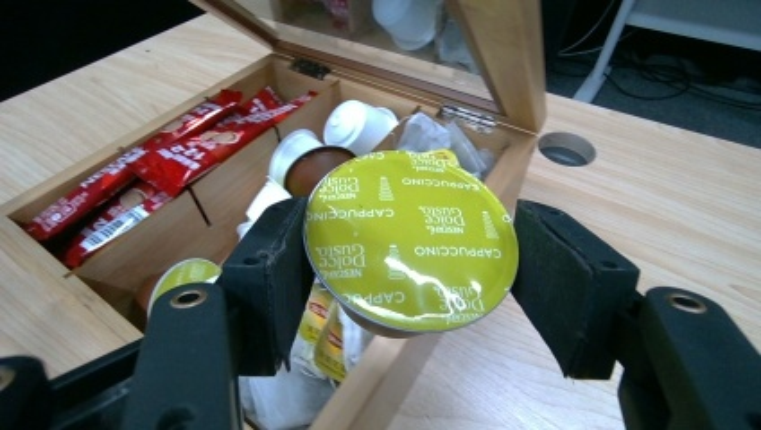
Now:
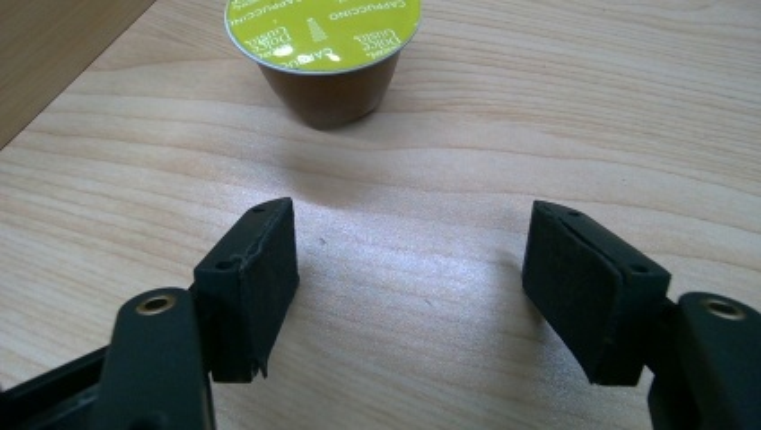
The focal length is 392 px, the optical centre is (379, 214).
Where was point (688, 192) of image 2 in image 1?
out of view
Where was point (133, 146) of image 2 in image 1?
out of view
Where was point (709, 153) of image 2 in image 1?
out of view
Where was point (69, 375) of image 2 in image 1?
on the gripper
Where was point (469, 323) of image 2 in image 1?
out of view
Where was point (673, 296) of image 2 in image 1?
on the gripper
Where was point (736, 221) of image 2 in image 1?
out of view
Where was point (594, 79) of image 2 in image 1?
out of view
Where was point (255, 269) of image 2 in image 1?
on the gripper
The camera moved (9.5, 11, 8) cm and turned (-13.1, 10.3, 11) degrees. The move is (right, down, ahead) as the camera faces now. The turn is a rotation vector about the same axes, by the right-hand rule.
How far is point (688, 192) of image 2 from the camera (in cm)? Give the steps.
In image 1: out of view, so can't triangulate
Depth by eye ≈ 12.1 cm
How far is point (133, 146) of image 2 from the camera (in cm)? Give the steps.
In image 1: out of view, so can't triangulate
Depth by eye ≈ 12.8 cm
